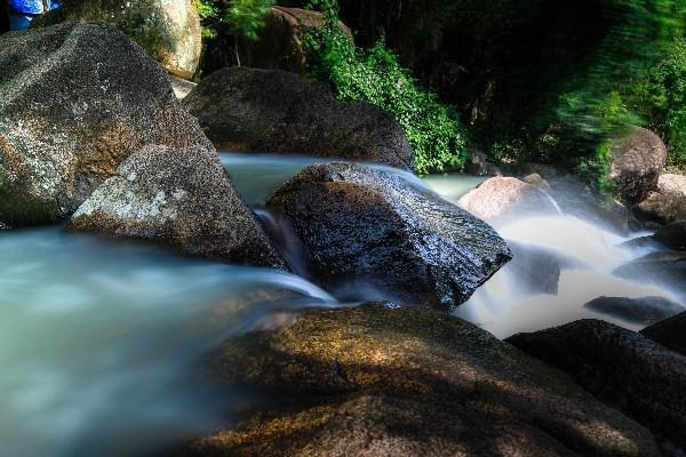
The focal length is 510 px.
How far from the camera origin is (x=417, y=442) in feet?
4.97

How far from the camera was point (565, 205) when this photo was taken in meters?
11.0

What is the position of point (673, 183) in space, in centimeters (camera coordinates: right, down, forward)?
(855, -117, 1316)

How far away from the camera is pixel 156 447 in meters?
2.05

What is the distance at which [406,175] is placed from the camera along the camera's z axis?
7410 millimetres

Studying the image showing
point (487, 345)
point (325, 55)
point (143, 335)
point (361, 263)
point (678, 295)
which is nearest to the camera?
point (487, 345)

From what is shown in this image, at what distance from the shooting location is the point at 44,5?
10961 millimetres

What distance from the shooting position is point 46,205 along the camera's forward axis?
4.11 meters

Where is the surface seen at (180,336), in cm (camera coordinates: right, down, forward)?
(-91, 60, 285)

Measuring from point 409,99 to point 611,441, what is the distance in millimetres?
10437

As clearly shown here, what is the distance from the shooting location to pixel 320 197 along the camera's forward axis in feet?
14.3

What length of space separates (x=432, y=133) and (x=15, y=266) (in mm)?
9241

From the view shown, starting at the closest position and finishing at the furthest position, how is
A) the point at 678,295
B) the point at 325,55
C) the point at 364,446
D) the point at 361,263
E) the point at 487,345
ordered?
1. the point at 364,446
2. the point at 487,345
3. the point at 361,263
4. the point at 678,295
5. the point at 325,55

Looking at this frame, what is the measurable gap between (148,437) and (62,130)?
2.96 meters

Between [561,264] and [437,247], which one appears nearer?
[437,247]

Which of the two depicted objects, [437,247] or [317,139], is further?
[317,139]

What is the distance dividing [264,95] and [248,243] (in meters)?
5.30

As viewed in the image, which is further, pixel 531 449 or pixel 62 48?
pixel 62 48

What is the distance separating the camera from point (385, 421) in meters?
1.59

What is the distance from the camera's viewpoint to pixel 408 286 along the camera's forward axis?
4.09 m

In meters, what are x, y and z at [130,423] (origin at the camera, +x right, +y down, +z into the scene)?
(-0.93, 0.85, 2.24)

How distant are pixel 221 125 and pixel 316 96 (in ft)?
5.41

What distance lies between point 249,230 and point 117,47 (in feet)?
7.34
